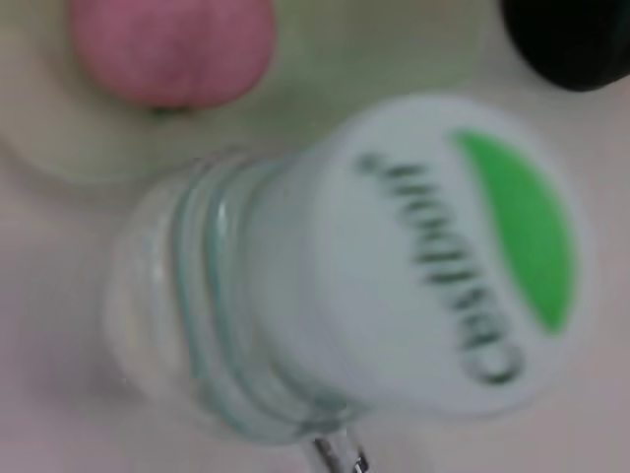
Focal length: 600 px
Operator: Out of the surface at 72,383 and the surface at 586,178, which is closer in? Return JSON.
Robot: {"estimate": "surface at 72,383"}
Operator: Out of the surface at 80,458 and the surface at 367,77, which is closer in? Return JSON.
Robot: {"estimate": "surface at 80,458"}
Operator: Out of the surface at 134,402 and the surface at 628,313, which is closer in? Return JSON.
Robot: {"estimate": "surface at 134,402"}
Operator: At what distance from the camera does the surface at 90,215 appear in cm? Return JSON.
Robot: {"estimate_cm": 21.7}
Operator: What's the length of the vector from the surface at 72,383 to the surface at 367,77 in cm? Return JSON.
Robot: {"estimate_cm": 17.0}
